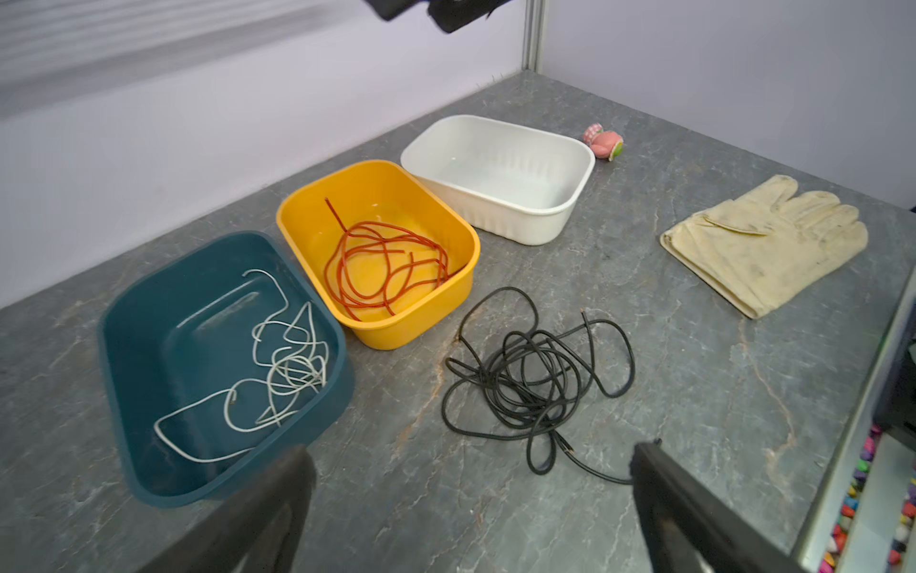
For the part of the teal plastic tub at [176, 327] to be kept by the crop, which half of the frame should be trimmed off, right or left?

Right.

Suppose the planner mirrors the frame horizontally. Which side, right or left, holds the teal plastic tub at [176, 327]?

Right.

